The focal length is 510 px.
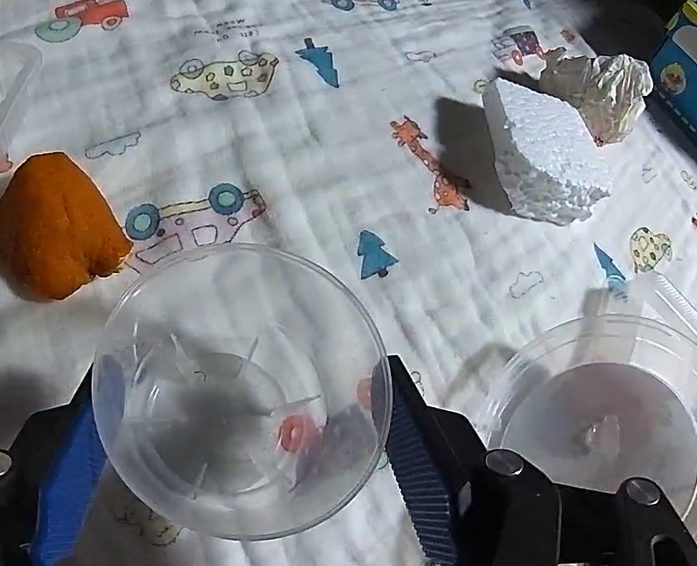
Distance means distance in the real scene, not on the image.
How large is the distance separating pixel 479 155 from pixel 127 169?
155 mm

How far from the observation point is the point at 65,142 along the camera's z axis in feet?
0.53

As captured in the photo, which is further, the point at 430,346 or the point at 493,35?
the point at 493,35

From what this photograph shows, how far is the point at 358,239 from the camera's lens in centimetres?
18.5

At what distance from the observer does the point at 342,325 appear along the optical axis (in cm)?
12.1

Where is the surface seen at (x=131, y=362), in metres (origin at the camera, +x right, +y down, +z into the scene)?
(-0.049, 0.019, 0.108)

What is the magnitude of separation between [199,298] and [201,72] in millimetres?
124

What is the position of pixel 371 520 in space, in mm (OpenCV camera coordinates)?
(10, 73, 145)

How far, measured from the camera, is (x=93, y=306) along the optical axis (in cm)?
14.2

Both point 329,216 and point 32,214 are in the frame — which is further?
point 329,216

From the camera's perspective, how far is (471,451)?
9.0 centimetres

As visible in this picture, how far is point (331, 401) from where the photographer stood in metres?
0.12

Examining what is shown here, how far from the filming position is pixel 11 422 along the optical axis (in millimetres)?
119

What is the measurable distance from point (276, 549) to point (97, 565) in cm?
5.1

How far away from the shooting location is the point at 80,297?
0.466ft

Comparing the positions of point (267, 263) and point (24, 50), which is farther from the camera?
point (24, 50)

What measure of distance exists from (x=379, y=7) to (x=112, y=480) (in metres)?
0.27

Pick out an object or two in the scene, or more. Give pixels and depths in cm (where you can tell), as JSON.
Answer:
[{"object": "cartoon-print cloth", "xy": [246, 6], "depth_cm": 22.5}, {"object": "clear plastic cup", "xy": [242, 390]}]
